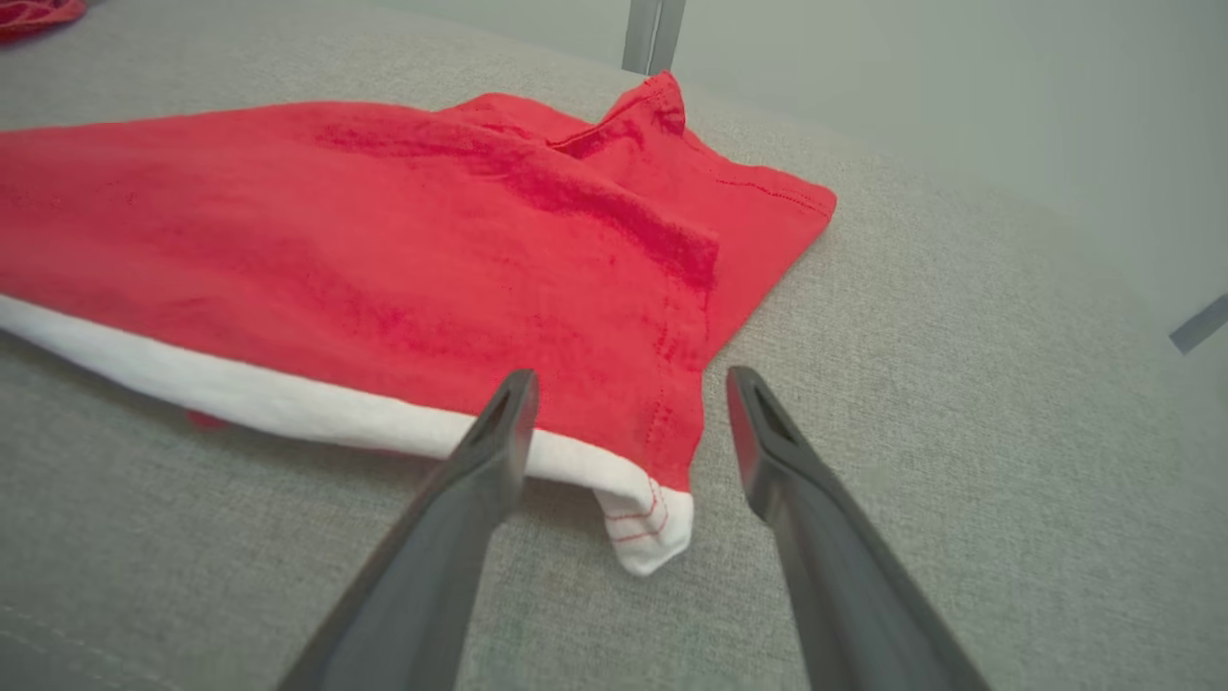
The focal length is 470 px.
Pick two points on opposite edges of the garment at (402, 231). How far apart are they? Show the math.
Actual size: about 27.0 cm
Opposite edges: (107, 123), (720, 349)
Size in the image = sqrt((720 - 107)^2 + (349 - 123)^2) = 653 px
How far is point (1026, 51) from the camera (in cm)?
56.1
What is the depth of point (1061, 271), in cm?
30.1
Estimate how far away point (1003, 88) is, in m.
0.595
